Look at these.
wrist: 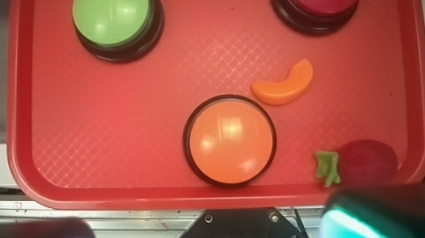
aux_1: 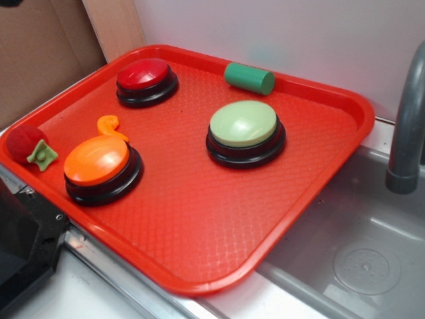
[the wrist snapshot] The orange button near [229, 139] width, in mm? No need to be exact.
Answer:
79 millimeters.
